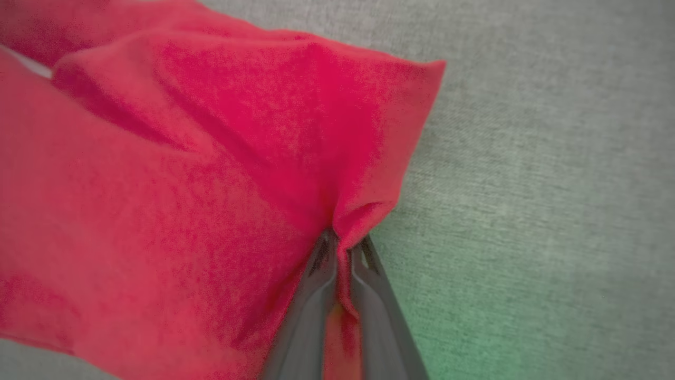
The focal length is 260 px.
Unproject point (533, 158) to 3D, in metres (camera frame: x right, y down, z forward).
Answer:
(0.068, -0.011, 0.088)

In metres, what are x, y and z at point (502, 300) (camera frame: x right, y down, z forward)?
(0.057, 0.038, 0.088)

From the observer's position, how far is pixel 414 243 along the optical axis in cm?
9.2

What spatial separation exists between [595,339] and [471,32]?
11.5 cm

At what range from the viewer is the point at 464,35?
91 millimetres

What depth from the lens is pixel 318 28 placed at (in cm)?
9.5

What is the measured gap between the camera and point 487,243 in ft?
0.292

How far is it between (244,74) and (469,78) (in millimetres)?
78

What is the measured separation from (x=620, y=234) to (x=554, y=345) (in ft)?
0.145

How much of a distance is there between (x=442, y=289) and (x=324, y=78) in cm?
8.3

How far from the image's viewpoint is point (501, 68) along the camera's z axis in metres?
0.090

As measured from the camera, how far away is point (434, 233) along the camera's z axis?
0.300 feet

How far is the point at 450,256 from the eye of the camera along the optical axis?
90 mm

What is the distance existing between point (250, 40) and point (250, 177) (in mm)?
47

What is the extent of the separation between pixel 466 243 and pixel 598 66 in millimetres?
78

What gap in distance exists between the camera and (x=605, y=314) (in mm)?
84

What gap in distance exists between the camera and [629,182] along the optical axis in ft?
0.276

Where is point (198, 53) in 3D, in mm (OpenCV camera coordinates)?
(-49, -48, 90)
